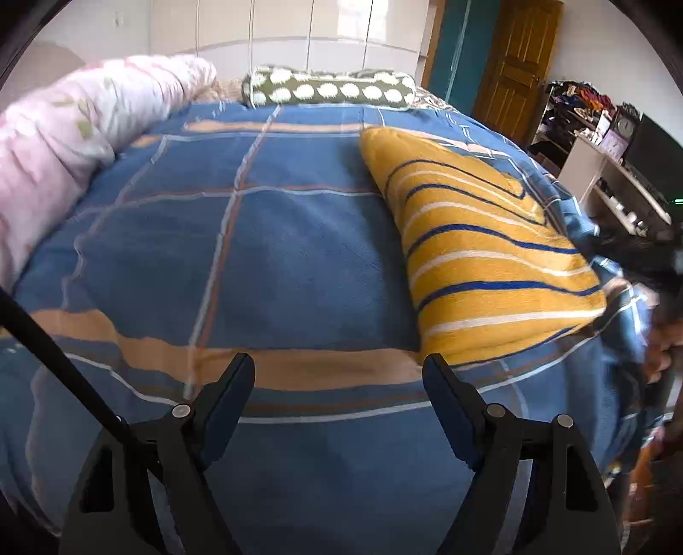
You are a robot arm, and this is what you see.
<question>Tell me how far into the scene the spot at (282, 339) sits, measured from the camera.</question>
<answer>16.4 cm.</answer>
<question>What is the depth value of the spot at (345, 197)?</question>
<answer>27.2 cm.</answer>
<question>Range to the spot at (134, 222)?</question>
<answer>22.4 cm.</answer>
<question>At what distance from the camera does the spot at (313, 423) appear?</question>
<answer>13.2 cm.</answer>
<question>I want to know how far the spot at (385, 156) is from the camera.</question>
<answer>24.0 cm.</answer>
